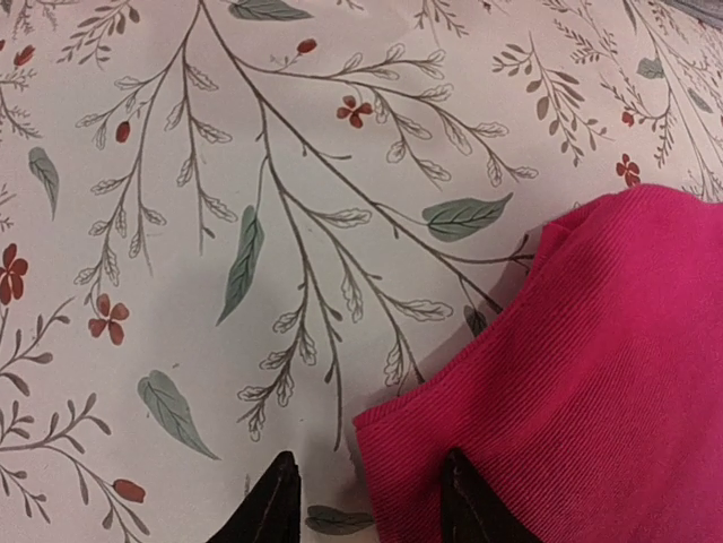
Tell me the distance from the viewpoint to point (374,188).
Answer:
Somewhere near 4.7 inches.
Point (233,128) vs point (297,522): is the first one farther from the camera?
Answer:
yes
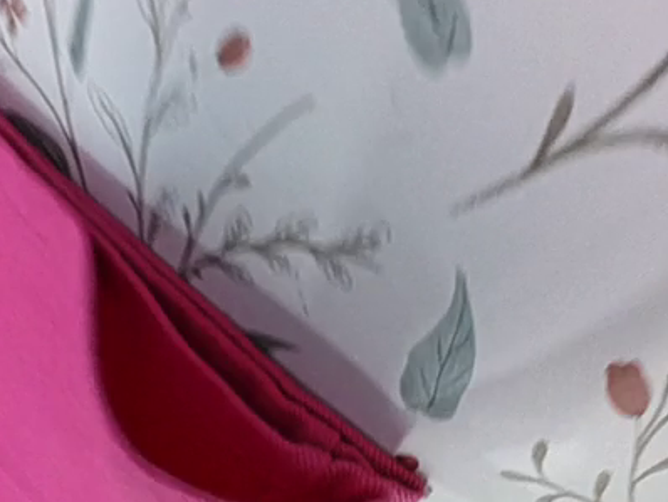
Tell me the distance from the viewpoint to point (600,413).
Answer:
Somewhere near 3.4 inches.
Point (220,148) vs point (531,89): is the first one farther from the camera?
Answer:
yes
